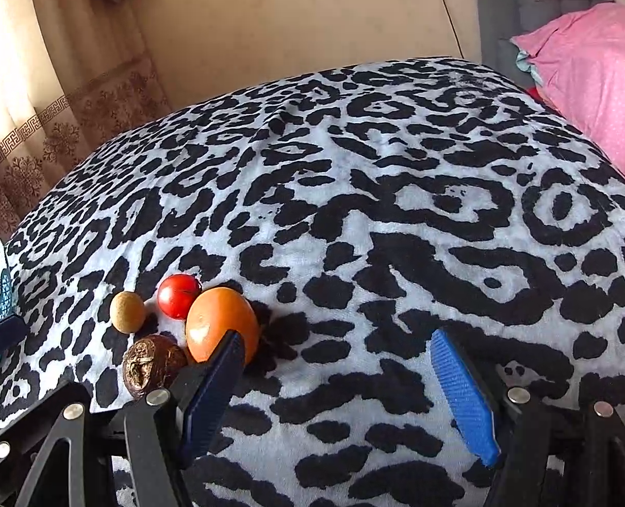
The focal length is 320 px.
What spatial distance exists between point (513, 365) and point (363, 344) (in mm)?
72

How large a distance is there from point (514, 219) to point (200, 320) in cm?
18.5

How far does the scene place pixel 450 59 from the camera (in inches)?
14.67

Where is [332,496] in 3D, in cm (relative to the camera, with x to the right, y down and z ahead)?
(0.6, 9.8, 10.0)

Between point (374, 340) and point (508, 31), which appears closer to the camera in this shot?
point (374, 340)

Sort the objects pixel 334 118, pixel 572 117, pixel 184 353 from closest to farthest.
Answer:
pixel 184 353 → pixel 334 118 → pixel 572 117

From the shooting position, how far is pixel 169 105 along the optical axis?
148.3 cm

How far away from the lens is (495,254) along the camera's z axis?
0.155 m

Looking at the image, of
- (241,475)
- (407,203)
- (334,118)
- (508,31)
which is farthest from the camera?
(508,31)

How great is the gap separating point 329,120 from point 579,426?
1.003 ft

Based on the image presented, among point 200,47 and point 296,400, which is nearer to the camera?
point 296,400

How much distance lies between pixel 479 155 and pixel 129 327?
0.276m

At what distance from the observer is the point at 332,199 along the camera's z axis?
0.709 feet

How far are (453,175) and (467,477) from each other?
0.619 feet

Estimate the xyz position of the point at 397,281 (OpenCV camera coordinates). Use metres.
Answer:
(0.044, 0.015, 0.161)

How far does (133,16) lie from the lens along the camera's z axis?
1.091 metres

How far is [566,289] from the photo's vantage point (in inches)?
5.00

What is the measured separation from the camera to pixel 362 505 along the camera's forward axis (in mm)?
95

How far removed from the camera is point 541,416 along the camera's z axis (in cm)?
5.7

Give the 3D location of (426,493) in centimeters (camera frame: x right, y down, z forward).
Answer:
(4.2, 9.4, 9.1)

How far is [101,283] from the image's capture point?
223mm

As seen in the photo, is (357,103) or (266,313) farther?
(357,103)

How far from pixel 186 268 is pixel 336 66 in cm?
151.5
